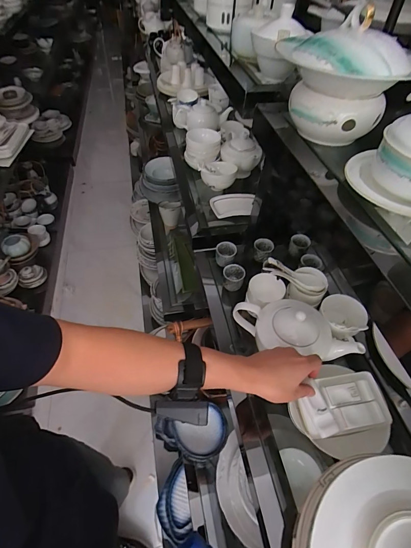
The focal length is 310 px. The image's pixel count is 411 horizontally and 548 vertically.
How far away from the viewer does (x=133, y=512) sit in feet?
3.833

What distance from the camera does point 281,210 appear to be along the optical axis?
2.814 feet

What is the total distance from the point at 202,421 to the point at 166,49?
1.771 meters

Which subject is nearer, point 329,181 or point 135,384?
point 135,384

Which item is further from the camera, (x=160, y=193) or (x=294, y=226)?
(x=160, y=193)

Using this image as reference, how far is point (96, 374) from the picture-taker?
36.4 centimetres

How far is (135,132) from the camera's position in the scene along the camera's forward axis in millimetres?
2623

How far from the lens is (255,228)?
832 millimetres

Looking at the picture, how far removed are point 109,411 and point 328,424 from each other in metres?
1.378

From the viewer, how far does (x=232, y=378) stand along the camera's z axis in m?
0.403

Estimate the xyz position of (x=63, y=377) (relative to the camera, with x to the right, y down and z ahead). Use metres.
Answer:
(-0.164, 0.120, 0.354)

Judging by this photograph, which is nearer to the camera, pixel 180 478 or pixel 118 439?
pixel 180 478

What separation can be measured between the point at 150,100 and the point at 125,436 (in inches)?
76.50

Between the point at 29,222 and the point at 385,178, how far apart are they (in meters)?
2.231

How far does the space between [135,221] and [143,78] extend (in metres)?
1.121

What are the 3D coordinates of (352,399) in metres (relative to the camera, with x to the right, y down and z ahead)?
(0.237, 0.202, 0.493)

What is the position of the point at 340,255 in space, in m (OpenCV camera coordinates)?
(0.816, -0.113, 1.849)

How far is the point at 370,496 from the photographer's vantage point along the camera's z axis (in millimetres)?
386

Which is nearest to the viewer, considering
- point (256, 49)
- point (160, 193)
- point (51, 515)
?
point (51, 515)

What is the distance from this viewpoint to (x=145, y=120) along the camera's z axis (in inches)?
76.69

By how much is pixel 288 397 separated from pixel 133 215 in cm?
176.4

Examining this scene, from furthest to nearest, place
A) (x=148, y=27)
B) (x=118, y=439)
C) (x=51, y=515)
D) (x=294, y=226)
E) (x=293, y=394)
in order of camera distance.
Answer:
1. (x=148, y=27)
2. (x=118, y=439)
3. (x=294, y=226)
4. (x=293, y=394)
5. (x=51, y=515)

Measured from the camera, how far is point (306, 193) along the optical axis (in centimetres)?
210.3
